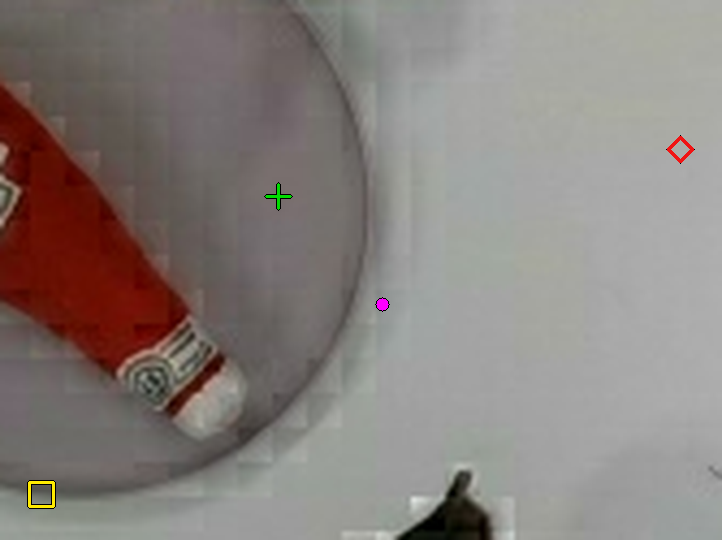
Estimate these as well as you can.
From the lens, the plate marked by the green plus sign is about 23.2 inches away.
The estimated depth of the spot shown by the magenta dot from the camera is 23.3 inches.
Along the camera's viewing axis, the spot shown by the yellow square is 23.2 inches out.
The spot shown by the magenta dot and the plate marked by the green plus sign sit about 2.6 inches from each other.
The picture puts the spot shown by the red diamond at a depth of 23.3 inches.
